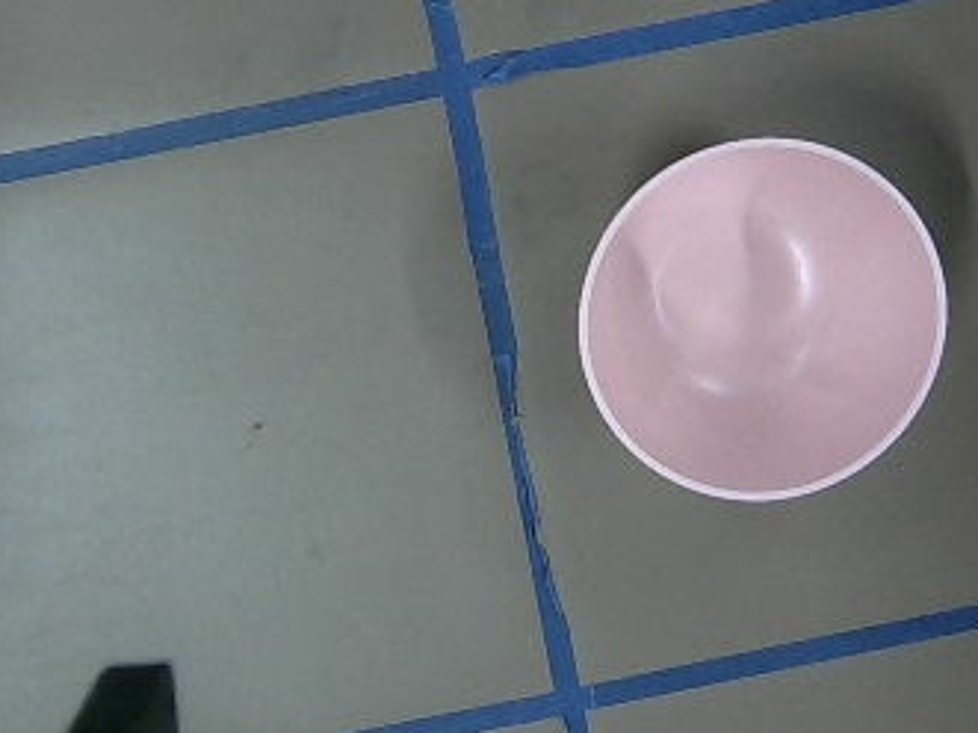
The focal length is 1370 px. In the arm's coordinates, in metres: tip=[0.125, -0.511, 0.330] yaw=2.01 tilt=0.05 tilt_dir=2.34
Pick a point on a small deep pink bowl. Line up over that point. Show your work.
Small deep pink bowl: pixel (763, 285)
Going straight down, the gripper lands at: (479, 278)
Offset right in the picture ≈ 0.101 m
Offset up in the picture ≈ -0.006 m
Picture right, in the arm's axes = (cos(yaw), sin(yaw)) = (cos(2.01), sin(2.01)) = (-0.425, 0.905)
Picture up, in the arm's axes = (-sin(yaw), cos(yaw)) = (-0.905, -0.425)
Move = offset right × picture right + offset up × picture up = 0.101 × (-0.425, 0.905) + (-0.006) × (-0.905, -0.425) = (-0.037, 0.094) m
Goal = tip + move = (0.125, -0.511) + (-0.037, 0.094) = (0.088, -0.417) m
Length of the move = √((-0.037)² + 0.094²) = 0.101 m
Already lined up (within 0.02 m)? 0.101 ≥ 0.02, so no
